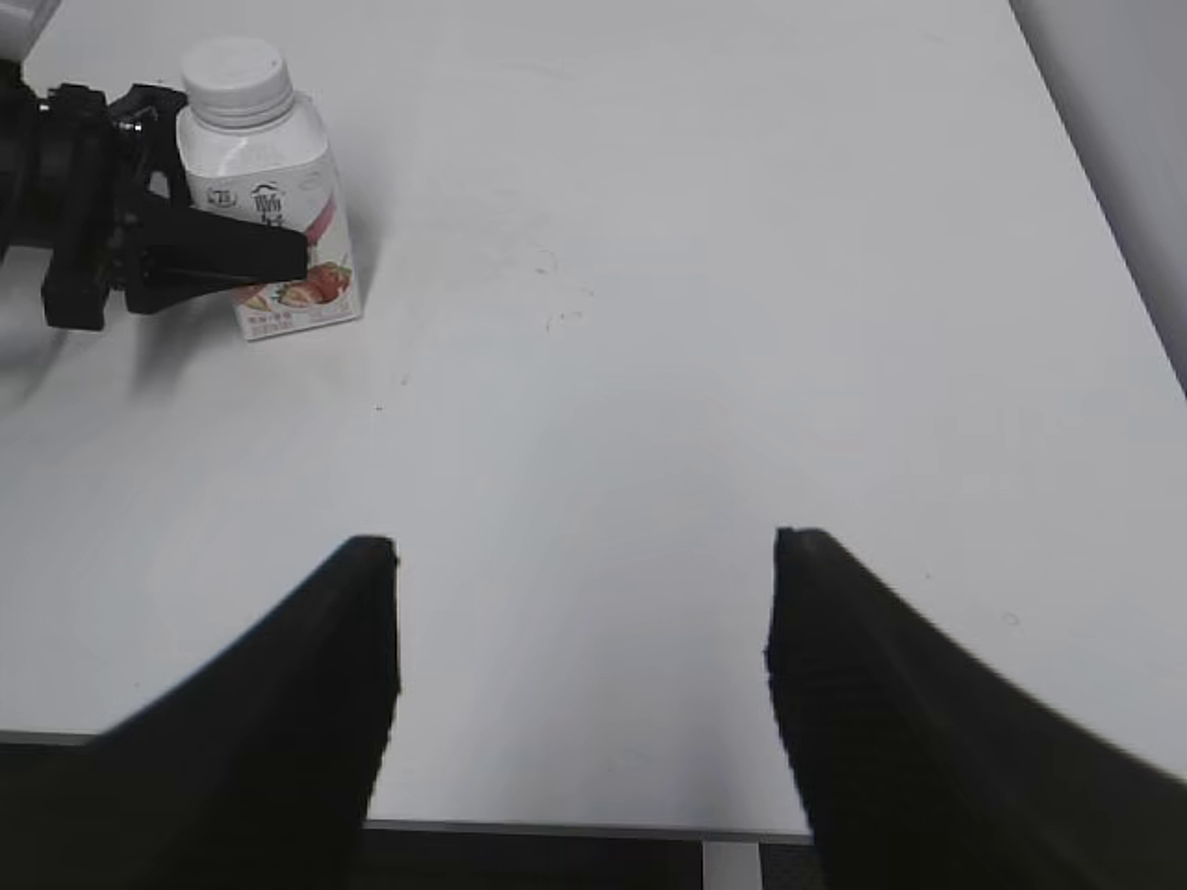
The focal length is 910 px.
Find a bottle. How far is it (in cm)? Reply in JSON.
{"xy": [253, 139], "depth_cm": 34.6}
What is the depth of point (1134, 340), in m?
0.472
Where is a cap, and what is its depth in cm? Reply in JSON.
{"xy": [236, 82], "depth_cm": 33.4}
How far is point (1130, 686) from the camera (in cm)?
36.1
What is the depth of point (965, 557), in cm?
38.9
